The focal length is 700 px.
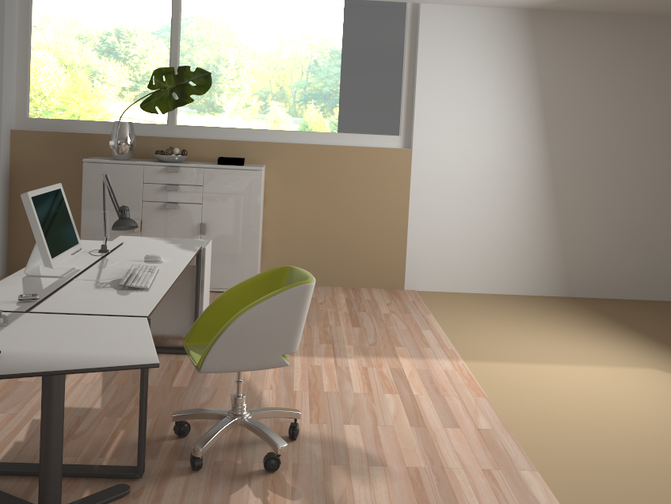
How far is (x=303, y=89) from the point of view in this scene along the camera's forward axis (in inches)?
247

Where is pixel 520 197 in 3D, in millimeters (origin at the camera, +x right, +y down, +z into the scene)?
(1706, -503, 6459)

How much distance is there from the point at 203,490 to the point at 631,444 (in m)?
2.11

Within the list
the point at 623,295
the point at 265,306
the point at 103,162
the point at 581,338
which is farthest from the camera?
the point at 623,295

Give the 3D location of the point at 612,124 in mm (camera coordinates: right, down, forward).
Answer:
(2561, -1177, 6369)

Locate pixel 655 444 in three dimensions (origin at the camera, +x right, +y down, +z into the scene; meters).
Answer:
(1.60, 0.95, 3.68)

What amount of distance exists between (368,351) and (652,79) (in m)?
3.82

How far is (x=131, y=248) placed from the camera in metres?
4.26

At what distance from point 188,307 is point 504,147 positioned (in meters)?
3.34

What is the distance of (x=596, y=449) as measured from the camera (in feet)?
11.8

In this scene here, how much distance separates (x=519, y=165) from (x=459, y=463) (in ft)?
12.1

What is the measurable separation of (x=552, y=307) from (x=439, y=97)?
210 cm

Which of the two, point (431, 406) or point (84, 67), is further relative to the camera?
point (84, 67)

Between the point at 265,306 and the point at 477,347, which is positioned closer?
the point at 265,306

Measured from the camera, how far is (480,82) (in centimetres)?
623

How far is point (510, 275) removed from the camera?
260 inches

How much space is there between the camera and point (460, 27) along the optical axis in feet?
20.1

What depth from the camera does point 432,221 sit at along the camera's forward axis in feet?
21.2

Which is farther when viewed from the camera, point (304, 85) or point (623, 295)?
point (623, 295)

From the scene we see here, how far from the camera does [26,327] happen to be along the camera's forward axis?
2.69 meters

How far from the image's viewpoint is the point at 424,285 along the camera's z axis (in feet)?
21.6

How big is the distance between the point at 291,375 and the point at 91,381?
1143 mm

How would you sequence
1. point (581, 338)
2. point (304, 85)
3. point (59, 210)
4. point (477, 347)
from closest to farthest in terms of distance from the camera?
point (59, 210)
point (477, 347)
point (581, 338)
point (304, 85)
